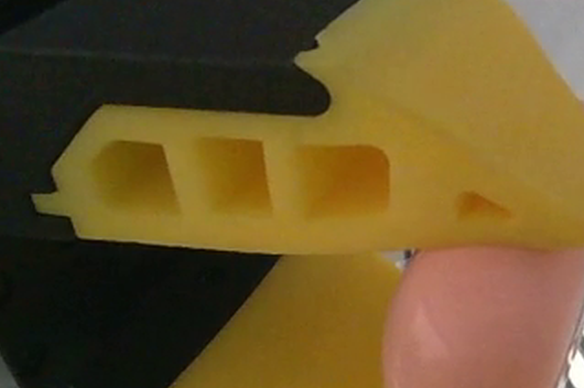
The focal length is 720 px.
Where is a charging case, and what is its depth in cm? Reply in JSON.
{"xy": [486, 365], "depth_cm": 8.1}
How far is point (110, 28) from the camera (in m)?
0.074
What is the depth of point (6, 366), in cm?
11.4
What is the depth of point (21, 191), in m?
0.084
